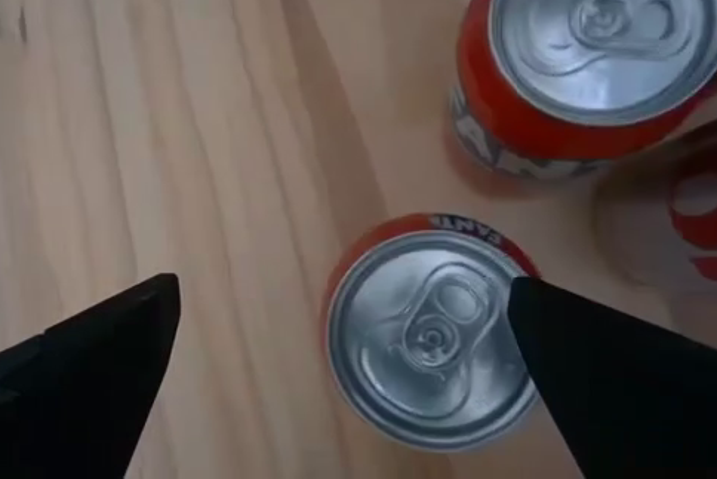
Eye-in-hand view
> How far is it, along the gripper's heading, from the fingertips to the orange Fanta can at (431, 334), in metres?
The orange Fanta can at (431, 334): 0.005 m.
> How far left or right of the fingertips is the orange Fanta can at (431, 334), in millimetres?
Maybe 21 mm to the right.
